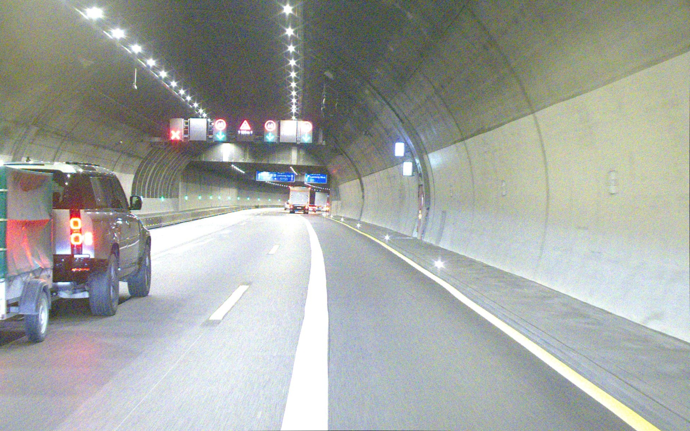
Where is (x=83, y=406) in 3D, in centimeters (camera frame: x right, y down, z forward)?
(-188, 141, 893)

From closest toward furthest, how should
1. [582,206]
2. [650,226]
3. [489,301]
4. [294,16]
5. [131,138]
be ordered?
[650,226] → [489,301] → [582,206] → [294,16] → [131,138]

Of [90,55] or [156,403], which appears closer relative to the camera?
[156,403]

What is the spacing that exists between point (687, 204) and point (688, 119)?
1.00 meters

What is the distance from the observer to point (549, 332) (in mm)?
13878

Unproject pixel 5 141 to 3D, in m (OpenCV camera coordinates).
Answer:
(-13.09, -2.69, 47.86)

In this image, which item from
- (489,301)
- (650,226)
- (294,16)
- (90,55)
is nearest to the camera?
(650,226)

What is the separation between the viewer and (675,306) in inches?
538

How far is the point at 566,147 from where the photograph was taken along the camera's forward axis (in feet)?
67.7

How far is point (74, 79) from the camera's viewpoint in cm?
5016

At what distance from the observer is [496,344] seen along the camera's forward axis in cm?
1306

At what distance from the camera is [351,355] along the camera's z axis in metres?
12.0

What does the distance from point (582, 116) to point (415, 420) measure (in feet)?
36.2

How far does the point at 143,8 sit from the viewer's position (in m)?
42.4

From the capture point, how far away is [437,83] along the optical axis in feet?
106

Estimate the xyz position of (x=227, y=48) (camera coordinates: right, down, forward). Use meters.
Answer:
(-5.16, -7.26, 55.20)

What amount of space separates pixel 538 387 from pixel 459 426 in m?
1.97

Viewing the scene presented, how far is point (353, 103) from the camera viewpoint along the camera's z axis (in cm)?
5354

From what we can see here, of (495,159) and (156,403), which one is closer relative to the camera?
(156,403)

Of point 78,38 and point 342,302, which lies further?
point 78,38

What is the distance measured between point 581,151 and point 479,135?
11188 mm

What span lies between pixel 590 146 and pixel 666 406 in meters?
10.0

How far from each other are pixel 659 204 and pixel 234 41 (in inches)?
1557
